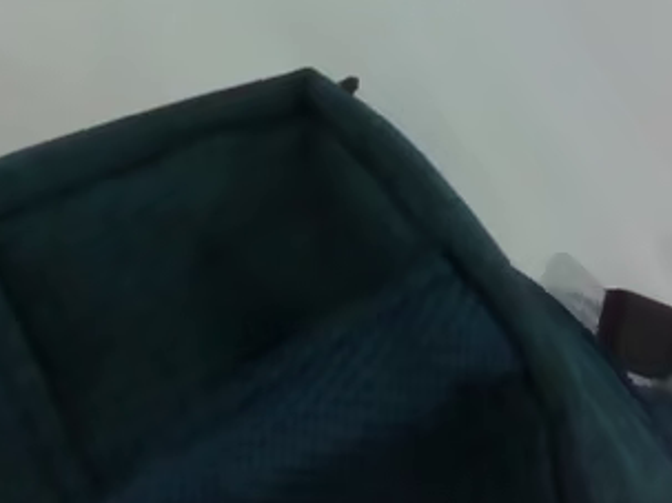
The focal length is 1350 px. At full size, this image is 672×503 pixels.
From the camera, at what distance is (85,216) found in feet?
1.224

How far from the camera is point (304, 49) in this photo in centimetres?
53.4

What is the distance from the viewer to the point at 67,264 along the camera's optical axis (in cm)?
36.4

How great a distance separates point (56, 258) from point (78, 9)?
0.125 m

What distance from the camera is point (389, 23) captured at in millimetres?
588

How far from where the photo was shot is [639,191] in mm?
665

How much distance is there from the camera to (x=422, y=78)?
584 mm

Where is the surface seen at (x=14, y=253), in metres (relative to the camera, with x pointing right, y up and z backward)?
(-0.087, -0.001, -0.359)

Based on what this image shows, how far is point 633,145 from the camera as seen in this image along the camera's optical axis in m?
0.684

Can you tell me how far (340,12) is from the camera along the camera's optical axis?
0.565 m

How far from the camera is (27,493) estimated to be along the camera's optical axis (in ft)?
1.073

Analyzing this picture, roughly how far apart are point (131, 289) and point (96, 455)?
4.8 centimetres

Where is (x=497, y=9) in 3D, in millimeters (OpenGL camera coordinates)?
(78, 118, -659)

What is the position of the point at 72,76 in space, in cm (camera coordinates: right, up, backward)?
(-8.7, 5.8, -43.7)
